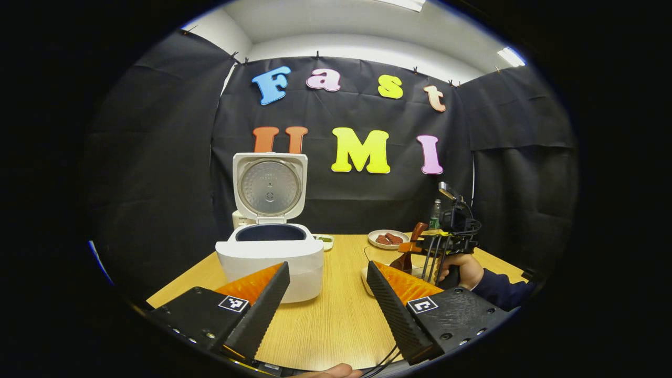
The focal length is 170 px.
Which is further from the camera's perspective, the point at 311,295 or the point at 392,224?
the point at 392,224

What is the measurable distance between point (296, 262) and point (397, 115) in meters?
1.001

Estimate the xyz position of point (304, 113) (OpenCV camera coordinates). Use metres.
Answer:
(-0.176, -0.499, 0.833)

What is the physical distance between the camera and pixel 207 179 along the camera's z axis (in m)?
0.707

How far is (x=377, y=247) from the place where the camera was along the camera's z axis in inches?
25.00

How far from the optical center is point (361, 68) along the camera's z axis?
2.697ft

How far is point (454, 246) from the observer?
0.806 ft

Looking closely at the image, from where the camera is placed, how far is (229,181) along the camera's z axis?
2.572 feet

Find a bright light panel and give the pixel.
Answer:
(512, 56)

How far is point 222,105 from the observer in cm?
72.0

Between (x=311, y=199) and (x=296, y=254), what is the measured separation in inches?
23.74

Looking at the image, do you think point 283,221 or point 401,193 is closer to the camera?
point 283,221

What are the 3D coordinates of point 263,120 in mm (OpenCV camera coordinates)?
(-405, -455, 797)

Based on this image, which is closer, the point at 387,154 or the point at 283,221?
the point at 283,221

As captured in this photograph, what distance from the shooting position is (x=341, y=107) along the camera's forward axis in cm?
85.5

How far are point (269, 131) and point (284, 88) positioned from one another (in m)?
0.330

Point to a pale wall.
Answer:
[336,50]

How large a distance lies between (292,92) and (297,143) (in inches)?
14.79

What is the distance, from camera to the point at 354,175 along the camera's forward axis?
0.879 m
